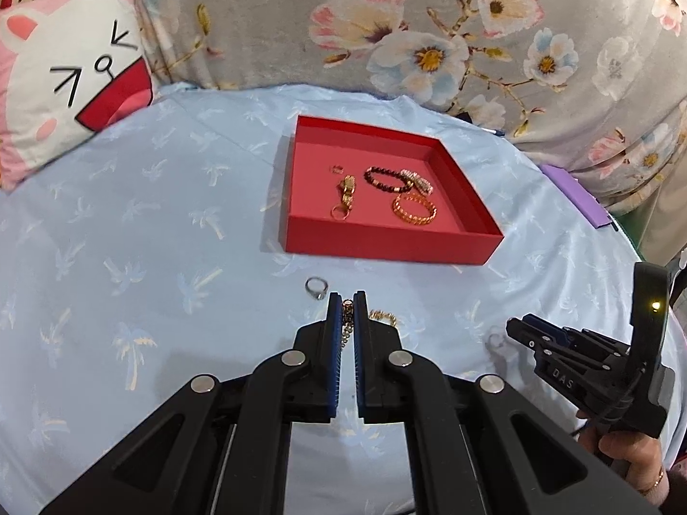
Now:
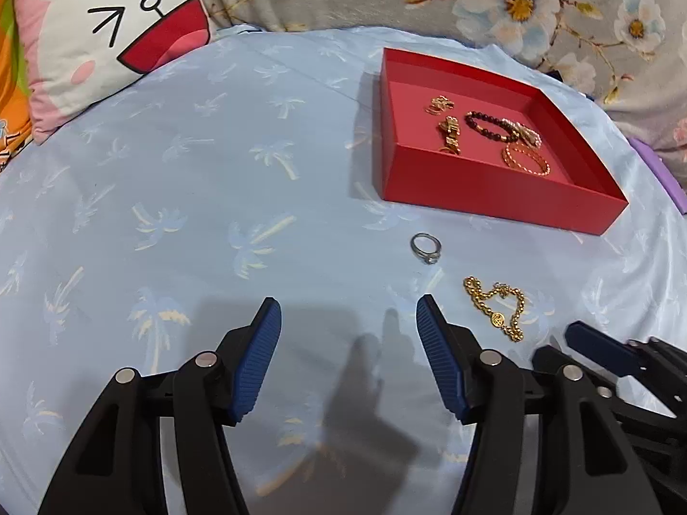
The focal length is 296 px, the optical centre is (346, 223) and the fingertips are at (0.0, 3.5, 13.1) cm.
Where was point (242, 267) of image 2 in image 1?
[189, 307]
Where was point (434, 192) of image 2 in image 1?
[323, 246]
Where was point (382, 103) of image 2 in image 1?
[292, 169]
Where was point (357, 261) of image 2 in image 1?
[266, 299]
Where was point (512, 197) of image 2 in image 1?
[388, 245]
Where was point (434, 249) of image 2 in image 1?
[322, 288]
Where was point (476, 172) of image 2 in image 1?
[356, 231]
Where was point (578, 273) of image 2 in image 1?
[453, 298]
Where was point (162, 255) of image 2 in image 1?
[130, 297]
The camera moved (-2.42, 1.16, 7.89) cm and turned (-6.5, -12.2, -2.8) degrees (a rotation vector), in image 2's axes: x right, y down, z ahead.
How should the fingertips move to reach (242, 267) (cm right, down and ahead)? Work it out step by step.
Match in image 1: (189, 307)
Lens distortion: too large to triangulate
Depth by eye ≈ 16.4 cm
Right of the camera ≈ -6.1 cm
Down from the camera ≈ 2.6 cm
Offset = (right, down, depth) - fingertips = (-6.1, 2.6, 16.4) - (0.0, 3.5, 13.1) = (-6.1, -0.9, 3.3) cm
Between the fingers? no
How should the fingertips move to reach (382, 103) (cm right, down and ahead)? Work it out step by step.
Match in image 1: (292, 169)
Lens distortion: too large to triangulate
Depth by eye ≈ 27.7 cm
Right of the camera ≈ 3.6 cm
Down from the camera ≈ -12.0 cm
Offset = (right, down, depth) - fingertips = (3.6, -12.0, 27.7) - (0.0, 3.5, 13.1) = (3.6, -15.5, 14.6) cm
Between the fingers? no
